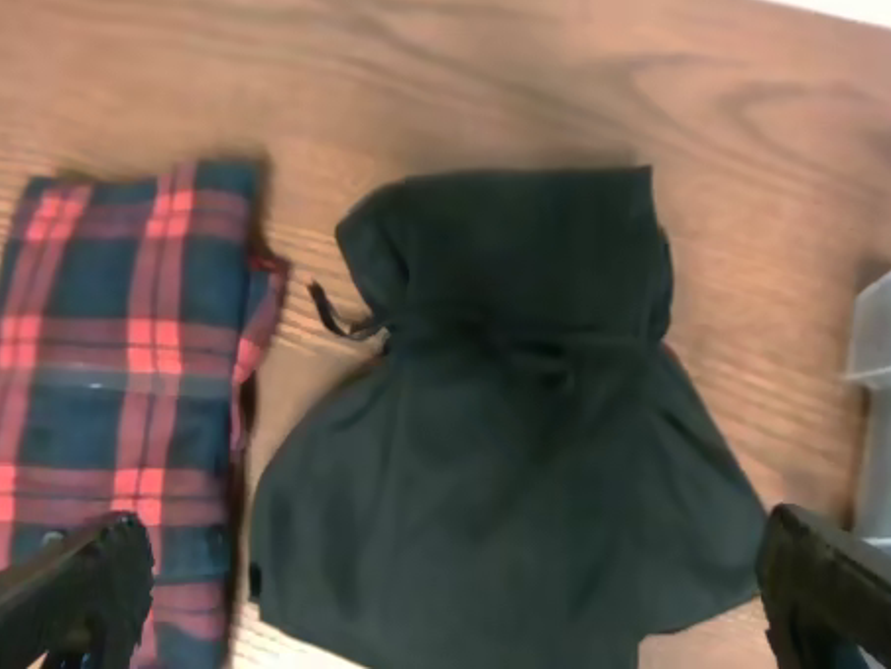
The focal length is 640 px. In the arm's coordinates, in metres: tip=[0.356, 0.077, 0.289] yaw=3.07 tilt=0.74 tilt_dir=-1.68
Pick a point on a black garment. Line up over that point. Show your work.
Black garment: pixel (508, 514)
Where the gripper would land: (423, 513)
Gap right in the picture ≈ 0.044 m
Gap up in the picture ≈ 0.000 m
Picture right, in the arm's axes = (cos(yaw), sin(yaw)) = (cos(3.07), sin(3.07)) = (-0.997, 0.072)
Picture up, in the arm's axes = (-sin(yaw), cos(yaw)) = (-0.072, -0.997)
Move = gap right × picture right + gap up × picture up = 0.044 × (-0.997, 0.072) + 0.000 × (-0.072, -0.997) = (-0.044, 0.003) m
Goal = tip + move = (0.356, 0.077) + (-0.044, 0.003) = (0.312, 0.080) m
Length of the move = √((-0.044)² + 0.003²) = 0.044 m
Lined up already (within 0.02 m)? 0.044 ≥ 0.02, so no
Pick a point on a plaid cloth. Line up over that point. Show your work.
Plaid cloth: pixel (136, 296)
Where the gripper would land: (423, 513)
Gap right in the picture ≈ -0.162 m
Gap up in the picture ≈ 0.115 m
Picture right, in the arm's axes = (cos(yaw), sin(yaw)) = (cos(3.07), sin(3.07)) = (-0.997, 0.072)
Picture up, in the arm's axes = (-sin(yaw), cos(yaw)) = (-0.072, -0.997)
Move = gap right × picture right + gap up × picture up = -0.162 × (-0.997, 0.072) + 0.115 × (-0.072, -0.997) = (0.153, -0.126) m
Goal = tip + move = (0.356, 0.077) + (0.153, -0.126) = (0.509, -0.049) m
Length of the move = √(0.153² + (-0.126)²) = 0.198 m
Lined up already (within 0.02 m)? 0.198 ≥ 0.02, so no
